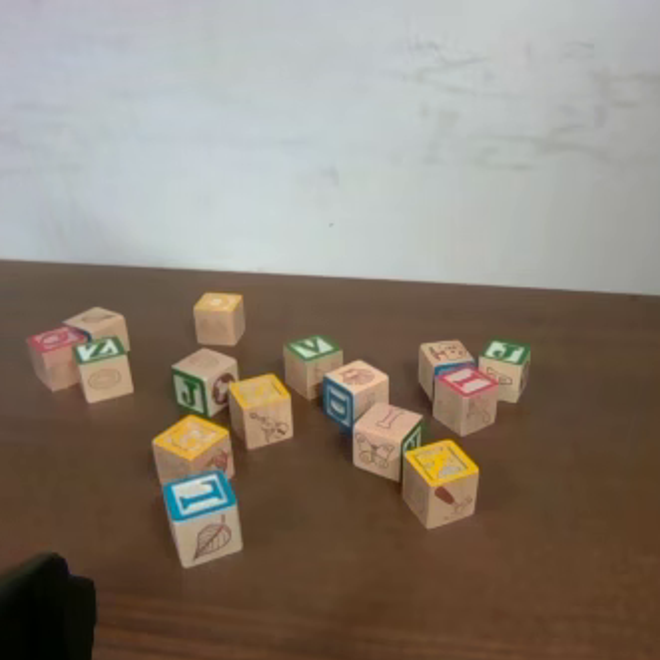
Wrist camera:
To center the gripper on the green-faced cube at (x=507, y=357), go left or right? right
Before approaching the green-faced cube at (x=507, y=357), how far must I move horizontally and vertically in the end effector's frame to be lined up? right 0.072 m, down 0.111 m
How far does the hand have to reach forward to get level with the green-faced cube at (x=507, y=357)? 0.327 m
